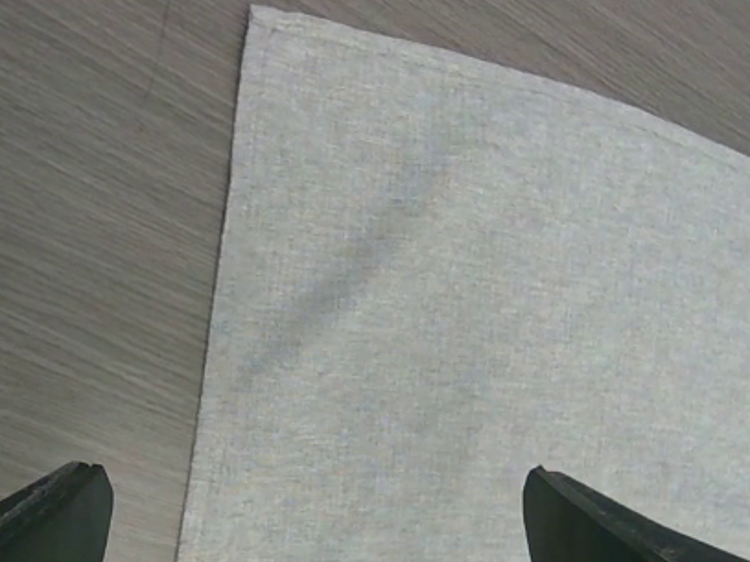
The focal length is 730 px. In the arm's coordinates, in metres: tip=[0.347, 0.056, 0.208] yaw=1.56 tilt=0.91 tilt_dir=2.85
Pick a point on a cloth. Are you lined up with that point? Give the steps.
Cloth: pixel (491, 271)
Going straight down, the gripper lands at: (174, 423)
Gap right in the image ≈ 0.164 m
Gap up in the image ≈ 0.077 m
Image right, in the arm's axes = (cos(yaw), sin(yaw)) = (cos(1.56), sin(1.56)) = (0.011, 1.000)
Image up, in the arm's axes = (-sin(yaw), cos(yaw)) = (-1.000, 0.011)
Move = gap right × image right + gap up × image up = 0.164 × (0.011, 1.000) + 0.077 × (-1.000, 0.011) = (-0.075, 0.165) m
Goal = tip + move = (0.347, 0.056) + (-0.075, 0.165) = (0.272, 0.221) m
Distance to move = √((-0.075)² + 0.165²) = 0.181 m
Lined up (within 0.02 m)? 0.181 ≥ 0.02, so no
